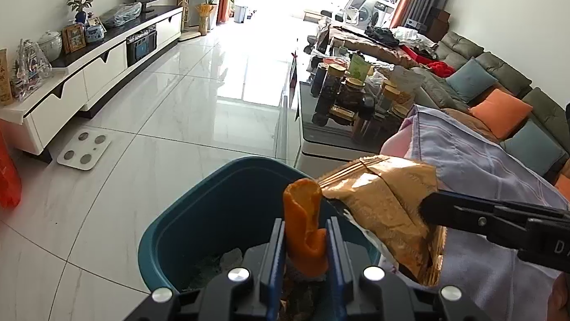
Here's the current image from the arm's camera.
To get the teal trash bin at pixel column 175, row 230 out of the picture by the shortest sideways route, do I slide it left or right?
left
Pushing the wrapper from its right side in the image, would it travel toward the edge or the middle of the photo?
the middle
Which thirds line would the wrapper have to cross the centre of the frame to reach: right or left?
left
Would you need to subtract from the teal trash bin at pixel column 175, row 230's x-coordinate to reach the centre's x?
no
